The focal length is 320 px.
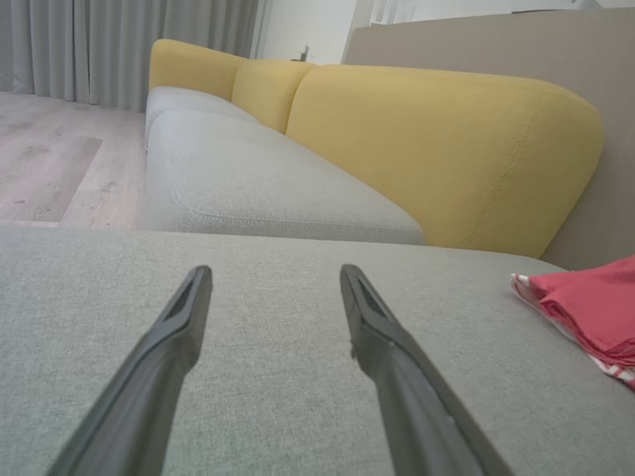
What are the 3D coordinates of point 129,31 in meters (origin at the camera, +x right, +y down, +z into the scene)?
(-1.681, -1.875, 2.731)

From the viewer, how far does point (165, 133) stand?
3.054 ft

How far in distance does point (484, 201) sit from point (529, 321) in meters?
0.424

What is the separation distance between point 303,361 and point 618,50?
3.328 ft

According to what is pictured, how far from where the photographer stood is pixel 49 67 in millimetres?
2541

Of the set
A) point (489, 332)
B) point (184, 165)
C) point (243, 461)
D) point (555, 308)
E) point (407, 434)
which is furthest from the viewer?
point (184, 165)

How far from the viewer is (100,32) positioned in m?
2.626

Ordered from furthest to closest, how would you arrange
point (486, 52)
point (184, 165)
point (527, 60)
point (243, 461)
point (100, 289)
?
1. point (486, 52)
2. point (527, 60)
3. point (184, 165)
4. point (100, 289)
5. point (243, 461)

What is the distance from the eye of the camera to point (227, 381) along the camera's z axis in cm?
17.2

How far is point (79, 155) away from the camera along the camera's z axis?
1.505m

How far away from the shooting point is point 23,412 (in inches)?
4.81

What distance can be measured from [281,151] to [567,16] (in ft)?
2.604

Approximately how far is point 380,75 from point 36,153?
1.568m

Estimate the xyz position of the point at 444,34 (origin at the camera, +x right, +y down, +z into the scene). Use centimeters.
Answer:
(44.6, -72.2, 121.4)

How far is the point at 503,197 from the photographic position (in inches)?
27.70

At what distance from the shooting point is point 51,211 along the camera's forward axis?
96.6cm

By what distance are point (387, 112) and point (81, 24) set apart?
3102 millimetres

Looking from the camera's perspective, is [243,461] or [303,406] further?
[303,406]

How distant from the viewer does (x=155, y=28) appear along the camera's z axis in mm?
2814

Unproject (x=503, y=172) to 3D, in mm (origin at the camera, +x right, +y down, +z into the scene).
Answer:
(364, -128, 688)

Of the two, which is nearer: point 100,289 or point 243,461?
point 243,461

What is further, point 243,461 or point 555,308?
point 555,308

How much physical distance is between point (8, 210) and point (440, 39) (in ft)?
5.211
